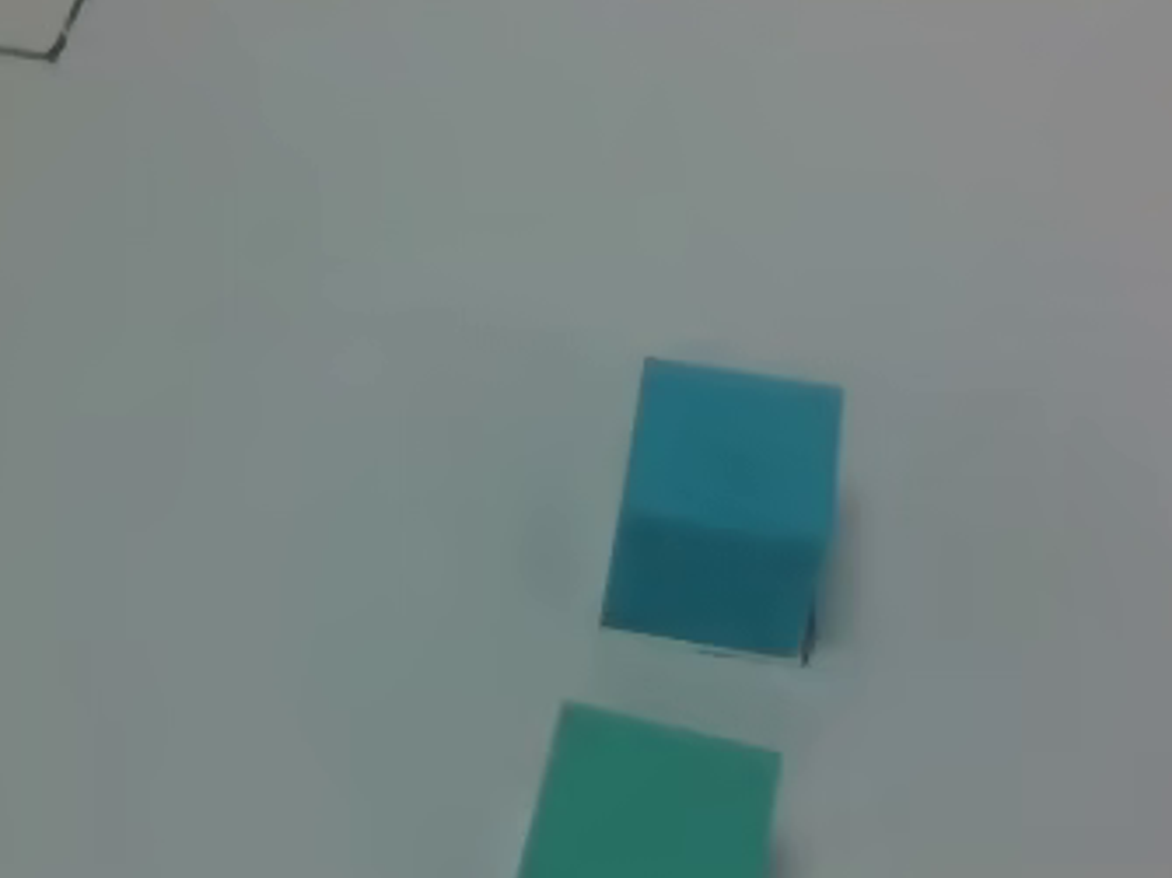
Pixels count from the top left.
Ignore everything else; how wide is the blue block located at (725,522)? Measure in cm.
Looks like 3.8cm.
